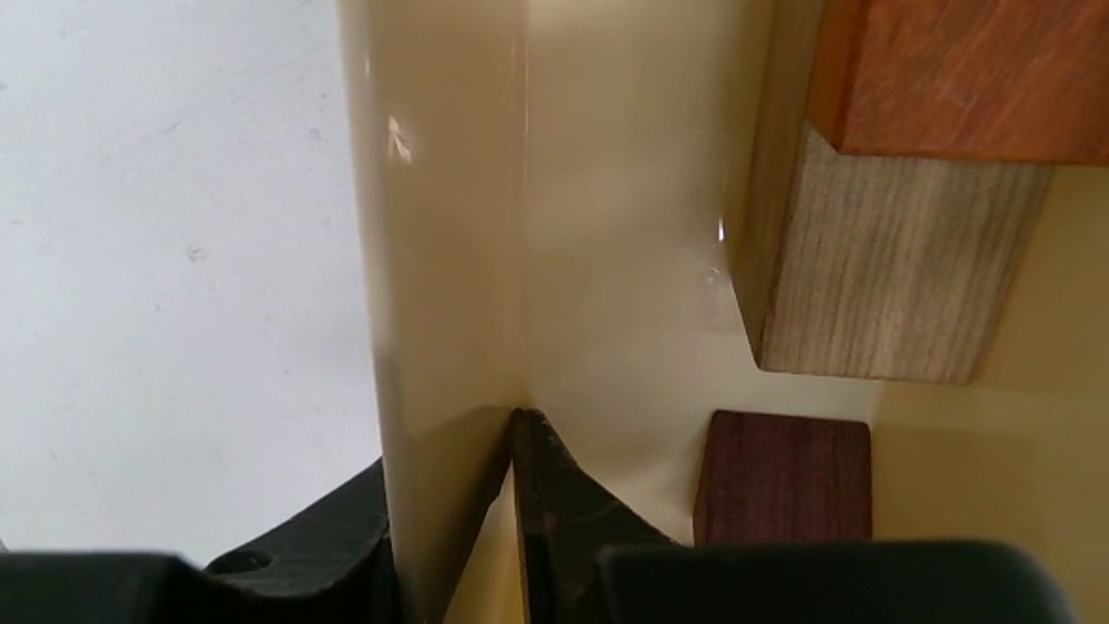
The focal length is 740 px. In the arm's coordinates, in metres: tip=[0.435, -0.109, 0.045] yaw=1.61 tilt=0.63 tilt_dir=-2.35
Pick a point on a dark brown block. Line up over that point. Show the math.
Dark brown block: at (782, 477)
Going straight down, the gripper lands at: (523, 379)
Offset right in the image ≈ 0.057 m
Offset up in the image ≈ -0.009 m
Image right, in the arm's axes = (cos(yaw), sin(yaw)) = (cos(1.61), sin(1.61)) = (-0.039, 0.999)
Image up, in the arm's axes = (-sin(yaw), cos(yaw)) = (-0.999, -0.039)
Move = offset right × image right + offset up × image up = 0.057 × (-0.039, 0.999) + (-0.009) × (-0.999, -0.039) = (0.007, 0.057) m
New position = tip + move = (0.435, -0.109) + (0.007, 0.057) = (0.442, -0.052) m
Distance to move = √(0.007² + 0.057²) = 0.057 m
Lined up already (within 0.02 m)? 0.057 ≥ 0.02, so no
